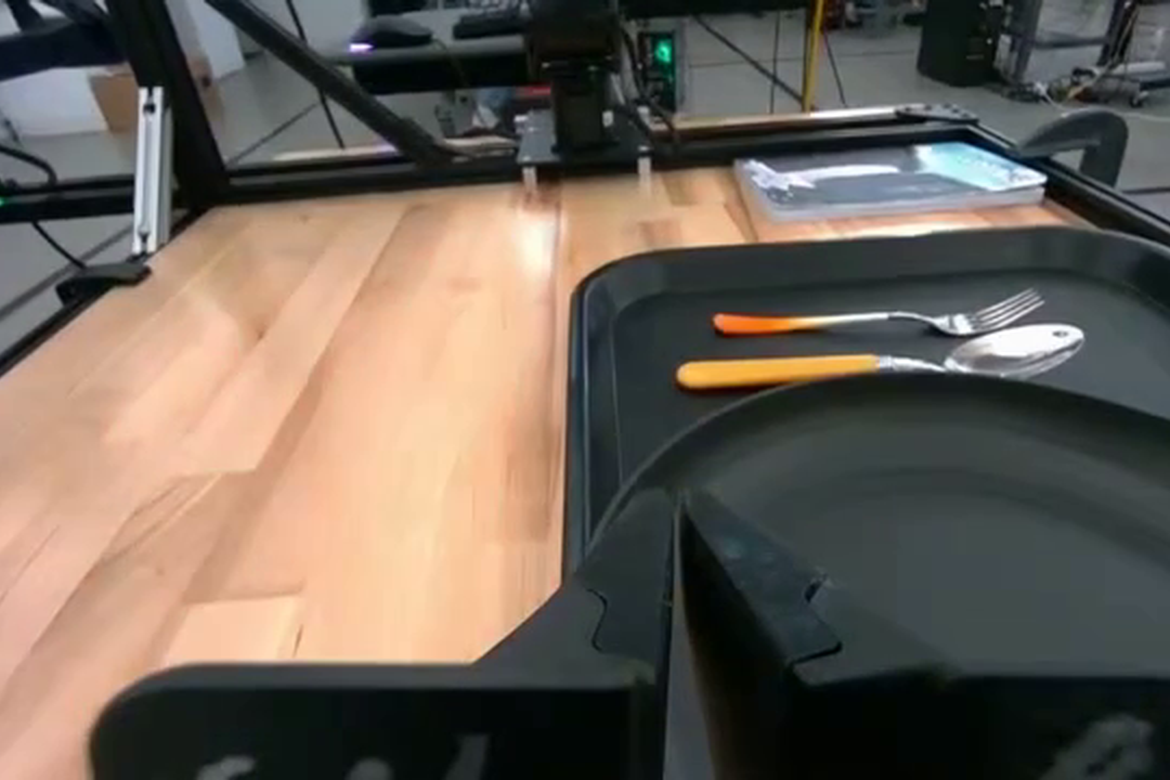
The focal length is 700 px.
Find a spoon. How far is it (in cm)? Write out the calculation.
Pixel: (1025, 349)
Opposite edges: (683, 364), (1077, 350)
Size in the image = √((1077 − 683)² + (364 − 350)²) = 394 px
Real size ≈ 21.2 cm
Depth = focal length × real size ÷ size in the image = 700 × 21.2 ÷ 394 = 37.7 cm
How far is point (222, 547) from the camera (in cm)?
29.0
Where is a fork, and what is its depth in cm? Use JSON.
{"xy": [969, 323], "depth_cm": 40.2}
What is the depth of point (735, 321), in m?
0.413
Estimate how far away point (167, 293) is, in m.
0.506
